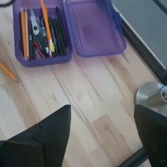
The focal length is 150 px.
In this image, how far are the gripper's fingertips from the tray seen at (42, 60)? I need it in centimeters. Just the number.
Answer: 28
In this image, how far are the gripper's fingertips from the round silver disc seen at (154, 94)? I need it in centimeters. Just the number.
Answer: 27
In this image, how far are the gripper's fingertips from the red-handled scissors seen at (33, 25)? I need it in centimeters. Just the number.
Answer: 40
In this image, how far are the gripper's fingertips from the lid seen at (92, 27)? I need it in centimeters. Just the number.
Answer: 38
